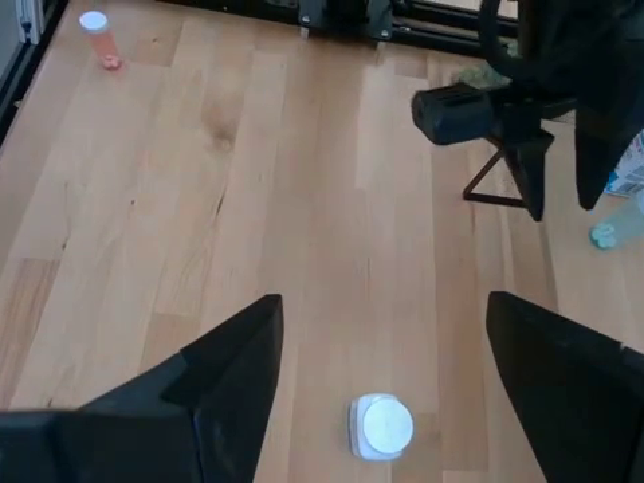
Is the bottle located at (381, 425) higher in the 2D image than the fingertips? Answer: No.
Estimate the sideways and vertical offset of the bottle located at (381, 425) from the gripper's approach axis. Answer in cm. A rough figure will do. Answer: Shift 1 centimetre to the right and 19 centimetres down.
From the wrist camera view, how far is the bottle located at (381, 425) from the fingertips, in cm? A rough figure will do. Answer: I estimate 25 centimetres.
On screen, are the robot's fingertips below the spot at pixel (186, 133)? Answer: Yes.
